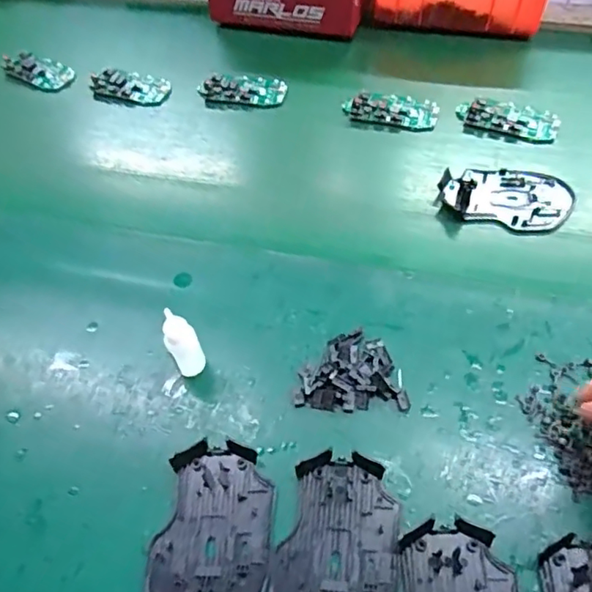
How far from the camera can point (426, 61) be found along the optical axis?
25.30 inches

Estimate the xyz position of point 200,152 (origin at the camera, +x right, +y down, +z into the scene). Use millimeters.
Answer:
(-98, -147, 563)

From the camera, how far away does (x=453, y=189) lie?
1.656 feet

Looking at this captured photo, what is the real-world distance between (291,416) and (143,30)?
22.63 inches

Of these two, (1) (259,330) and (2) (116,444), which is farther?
(1) (259,330)

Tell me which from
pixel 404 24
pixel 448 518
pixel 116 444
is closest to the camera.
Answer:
pixel 448 518

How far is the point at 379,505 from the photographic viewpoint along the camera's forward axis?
1.147 ft

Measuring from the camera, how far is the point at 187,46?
0.682m

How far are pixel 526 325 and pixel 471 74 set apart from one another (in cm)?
35.0

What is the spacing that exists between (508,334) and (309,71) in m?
0.388

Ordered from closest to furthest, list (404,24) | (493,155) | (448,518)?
(448,518) → (493,155) → (404,24)

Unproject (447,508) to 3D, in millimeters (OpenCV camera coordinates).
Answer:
(96, 135, 346)

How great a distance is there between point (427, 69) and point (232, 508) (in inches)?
20.65

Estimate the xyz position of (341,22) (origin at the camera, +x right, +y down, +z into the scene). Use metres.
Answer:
(0.053, -0.317, 0.635)

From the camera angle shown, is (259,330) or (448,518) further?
(259,330)

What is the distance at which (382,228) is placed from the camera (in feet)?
1.599

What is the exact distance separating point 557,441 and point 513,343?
0.075m

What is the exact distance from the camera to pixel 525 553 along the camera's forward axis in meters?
0.329

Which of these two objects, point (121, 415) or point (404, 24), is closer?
point (121, 415)

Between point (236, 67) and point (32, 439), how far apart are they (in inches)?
18.29

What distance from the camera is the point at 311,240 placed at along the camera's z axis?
19.02 inches

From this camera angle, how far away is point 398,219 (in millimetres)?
493

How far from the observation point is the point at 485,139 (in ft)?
1.819
